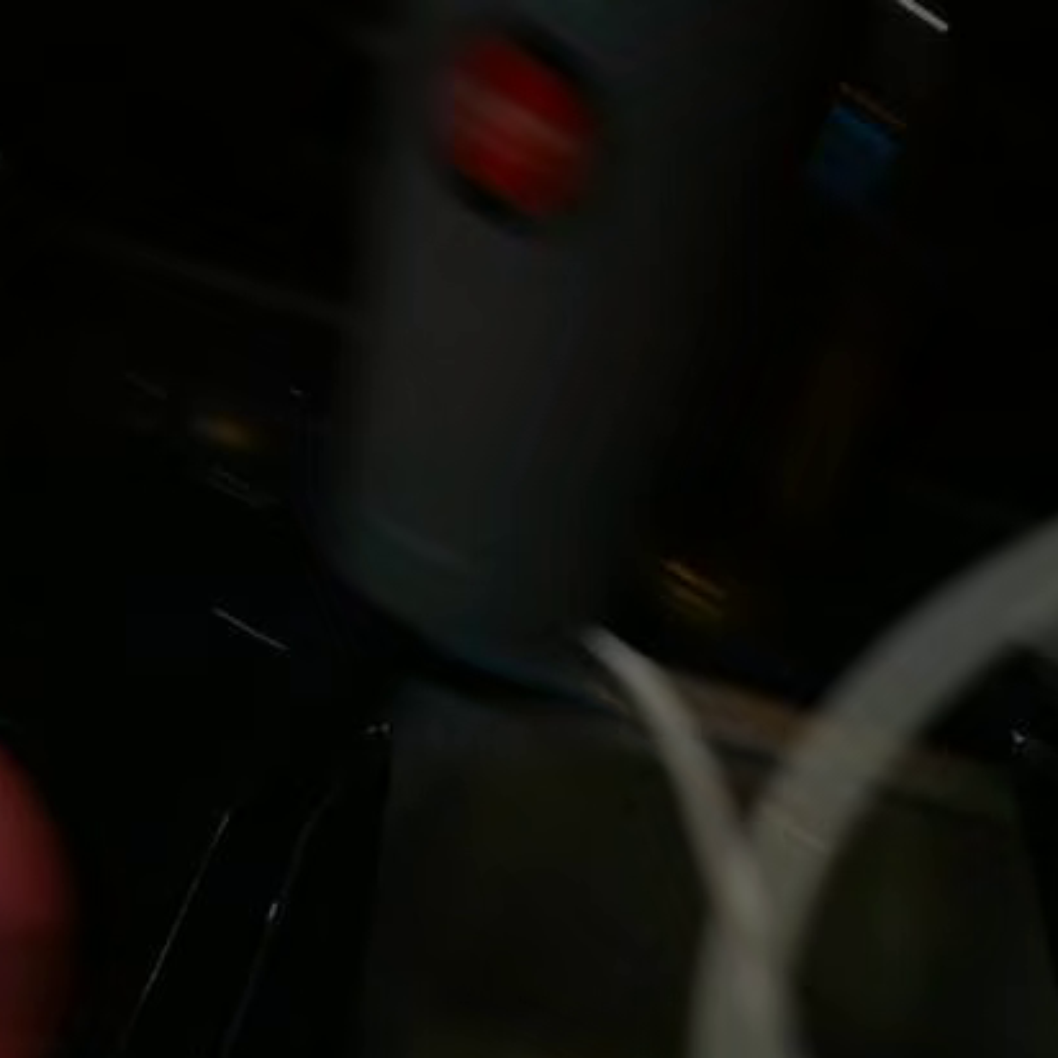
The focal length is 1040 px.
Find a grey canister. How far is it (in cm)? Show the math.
Pixel: (530, 309)
Edges: (371, 203), (703, 348)
Apparent size = √((703 − 371)² + (348 − 203)²) = 362 px
Actual size ≈ 11.1 cm
Distance from the camera = focal length × actual size / apparent size = 1040 × 11.1 / 362 = 31.9 cm
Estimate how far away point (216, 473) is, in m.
0.404
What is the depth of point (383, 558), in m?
0.353
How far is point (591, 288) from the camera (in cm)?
29.6
